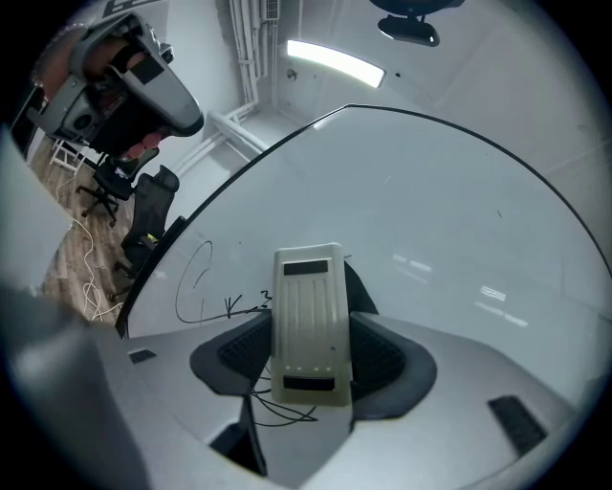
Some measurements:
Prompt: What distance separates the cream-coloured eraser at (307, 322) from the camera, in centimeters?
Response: Roughly 8.6 cm

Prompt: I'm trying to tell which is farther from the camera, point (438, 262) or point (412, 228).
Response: Point (412, 228)

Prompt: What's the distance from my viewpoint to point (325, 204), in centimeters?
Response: Roughly 16.8 cm

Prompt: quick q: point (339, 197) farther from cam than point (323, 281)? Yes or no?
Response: Yes

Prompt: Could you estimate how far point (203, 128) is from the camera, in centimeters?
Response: Roughly 178.0 cm

